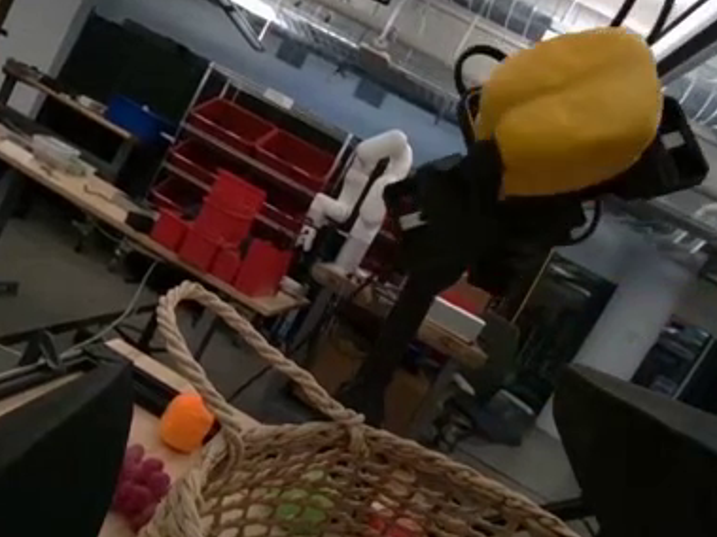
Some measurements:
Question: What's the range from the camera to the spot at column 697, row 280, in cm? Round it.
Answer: Around 523 centimeters.

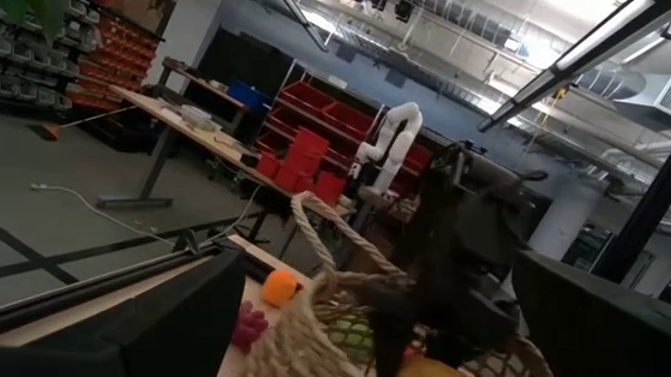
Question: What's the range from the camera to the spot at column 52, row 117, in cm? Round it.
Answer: Around 417 centimeters.

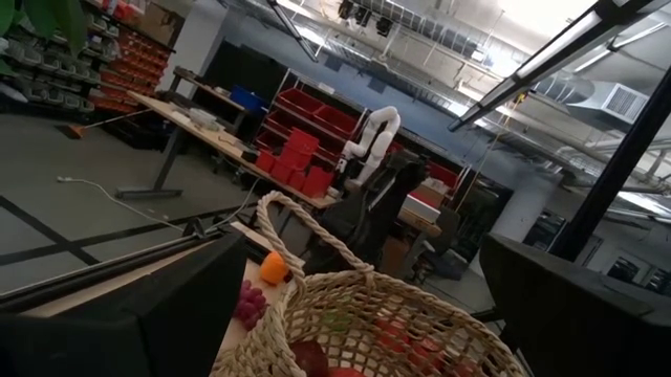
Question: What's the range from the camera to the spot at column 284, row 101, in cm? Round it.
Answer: Around 466 centimeters.

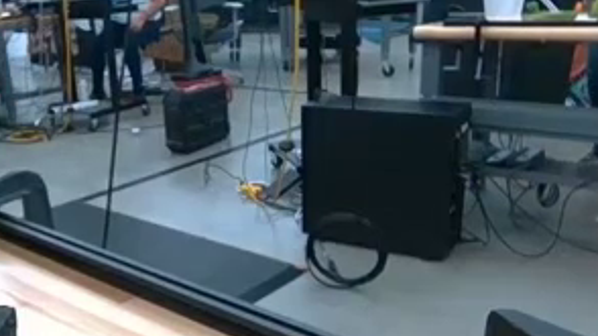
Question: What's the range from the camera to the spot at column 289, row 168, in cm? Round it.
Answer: Around 363 centimeters.

